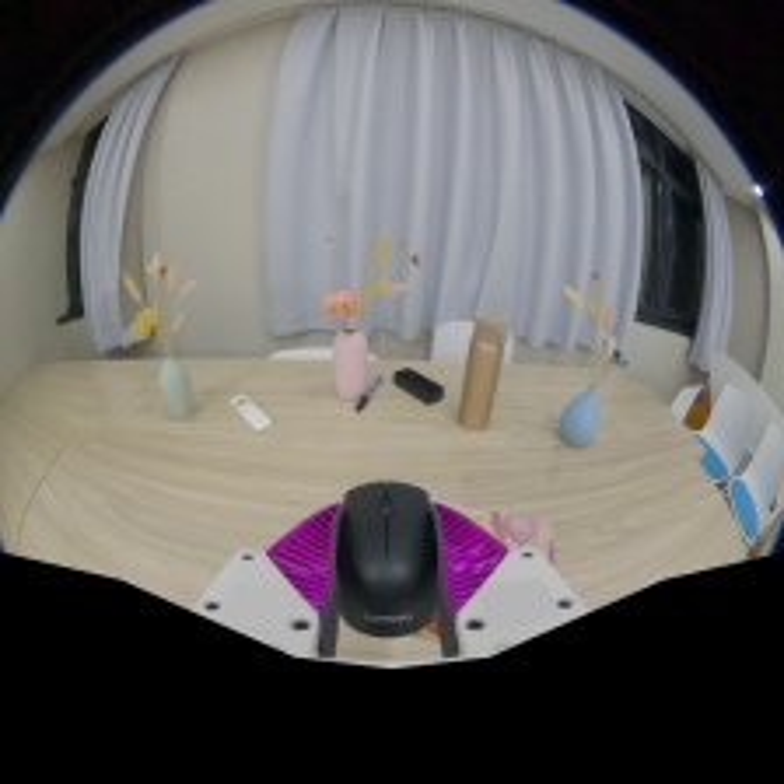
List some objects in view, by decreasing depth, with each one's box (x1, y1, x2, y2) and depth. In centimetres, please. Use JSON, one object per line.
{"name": "white chair", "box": [430, 318, 514, 364], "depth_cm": 117.4}
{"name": "white remote control", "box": [231, 396, 273, 430], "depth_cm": 59.2}
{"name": "pink vase", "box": [332, 329, 368, 402], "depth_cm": 58.9}
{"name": "pink flower", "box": [322, 290, 360, 318], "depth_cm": 51.9}
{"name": "blue vase", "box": [560, 385, 598, 448], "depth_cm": 50.3}
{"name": "blue vase", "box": [158, 357, 196, 420], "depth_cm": 49.8}
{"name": "brown bottle", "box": [458, 318, 508, 430], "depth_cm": 48.9}
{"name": "pink flower", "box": [490, 511, 553, 560], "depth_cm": 37.1}

